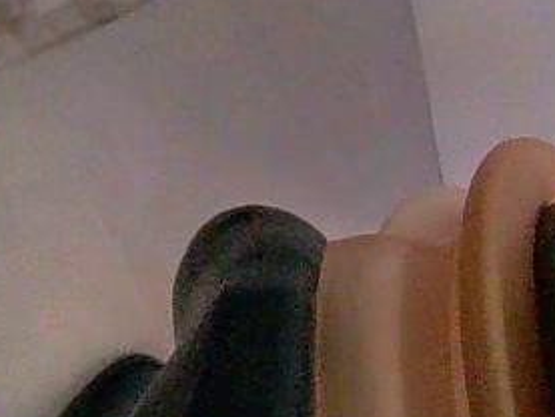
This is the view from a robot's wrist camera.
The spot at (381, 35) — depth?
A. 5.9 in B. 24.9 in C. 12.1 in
B.
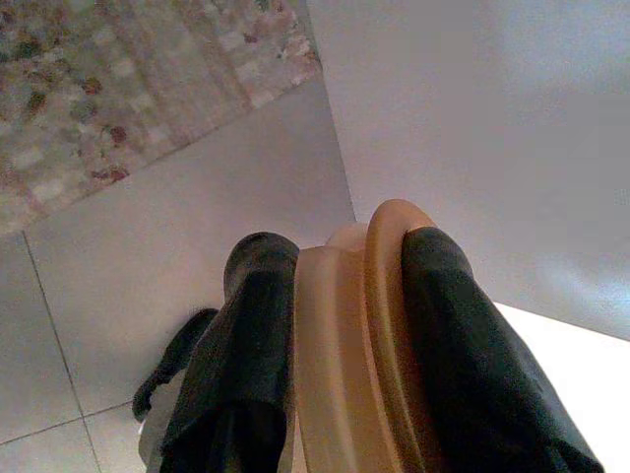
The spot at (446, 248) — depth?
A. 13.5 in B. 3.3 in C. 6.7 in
B.
